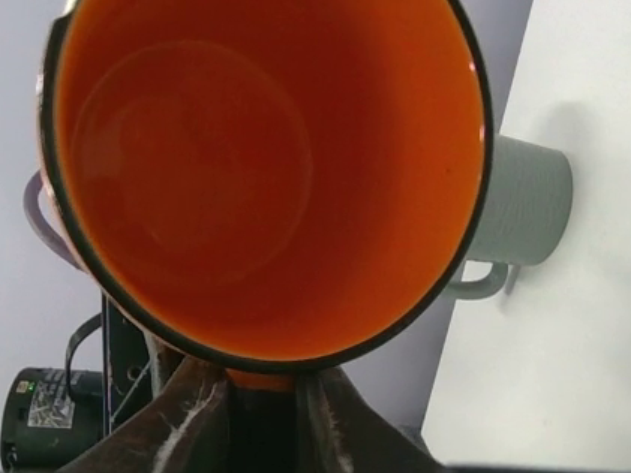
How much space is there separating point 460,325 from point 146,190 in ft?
1.73

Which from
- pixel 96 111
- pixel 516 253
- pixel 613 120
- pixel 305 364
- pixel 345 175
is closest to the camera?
pixel 305 364

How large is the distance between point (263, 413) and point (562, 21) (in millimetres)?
509

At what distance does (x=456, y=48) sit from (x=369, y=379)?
2.124ft

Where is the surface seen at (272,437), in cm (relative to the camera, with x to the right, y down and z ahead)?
(-0.8, 3.8, 12.1)

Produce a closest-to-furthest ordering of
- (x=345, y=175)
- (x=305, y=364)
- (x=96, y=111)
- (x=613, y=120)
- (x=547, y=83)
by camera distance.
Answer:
1. (x=305, y=364)
2. (x=96, y=111)
3. (x=345, y=175)
4. (x=613, y=120)
5. (x=547, y=83)

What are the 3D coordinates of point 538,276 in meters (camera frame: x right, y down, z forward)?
(0.170, 0.031, 0.502)

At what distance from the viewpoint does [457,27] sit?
12.5 centimetres

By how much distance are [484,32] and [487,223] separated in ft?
0.91

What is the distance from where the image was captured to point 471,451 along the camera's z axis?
561 millimetres

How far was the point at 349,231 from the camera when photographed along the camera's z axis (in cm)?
15.4

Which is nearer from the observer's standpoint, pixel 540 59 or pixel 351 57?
pixel 351 57

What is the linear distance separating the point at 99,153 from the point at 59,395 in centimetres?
19.5

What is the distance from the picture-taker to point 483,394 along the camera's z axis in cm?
55.9

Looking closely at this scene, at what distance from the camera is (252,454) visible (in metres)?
0.12

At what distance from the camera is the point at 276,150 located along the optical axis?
6.37 inches

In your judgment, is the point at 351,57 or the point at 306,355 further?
the point at 351,57

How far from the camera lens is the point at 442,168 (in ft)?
0.44

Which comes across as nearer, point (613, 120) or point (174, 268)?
point (174, 268)

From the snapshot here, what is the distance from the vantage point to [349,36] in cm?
14.3

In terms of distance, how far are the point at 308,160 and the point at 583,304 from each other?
0.33 metres

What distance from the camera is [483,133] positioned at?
125mm

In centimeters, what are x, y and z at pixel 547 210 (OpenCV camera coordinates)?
(16.5, -1.8, 47.2)
